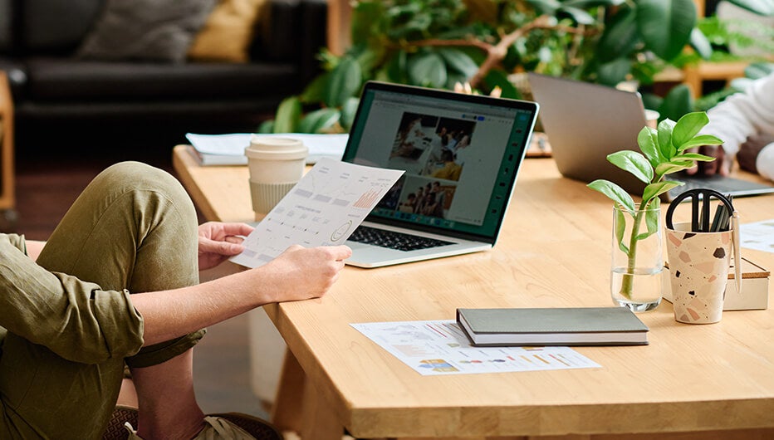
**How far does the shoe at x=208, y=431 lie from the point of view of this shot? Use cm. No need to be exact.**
Roughly 202 centimeters.

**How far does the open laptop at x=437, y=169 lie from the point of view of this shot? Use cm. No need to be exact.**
Roughly 222 centimeters.

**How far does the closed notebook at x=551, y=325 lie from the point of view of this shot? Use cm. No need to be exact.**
Roughly 179 centimeters.

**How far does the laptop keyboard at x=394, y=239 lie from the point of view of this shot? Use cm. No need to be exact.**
Roughly 218 centimeters.

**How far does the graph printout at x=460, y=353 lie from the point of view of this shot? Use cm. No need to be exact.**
Roughly 175 centimeters.

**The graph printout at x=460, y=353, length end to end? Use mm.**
Around 280 millimeters long.

